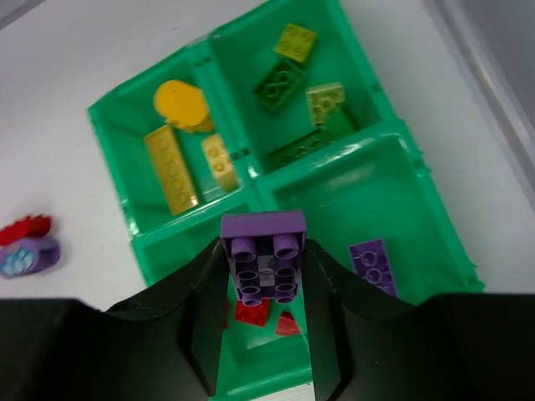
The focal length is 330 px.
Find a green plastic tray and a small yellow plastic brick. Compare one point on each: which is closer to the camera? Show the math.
Green plastic tray: at (363, 188), depth ~ 31.5 cm
Small yellow plastic brick: at (162, 145), depth ~ 35.7 cm
Depths: 31.5 < 35.7
Answer: green plastic tray
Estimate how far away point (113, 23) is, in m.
0.404
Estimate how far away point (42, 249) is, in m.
0.375
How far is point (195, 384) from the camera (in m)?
0.080
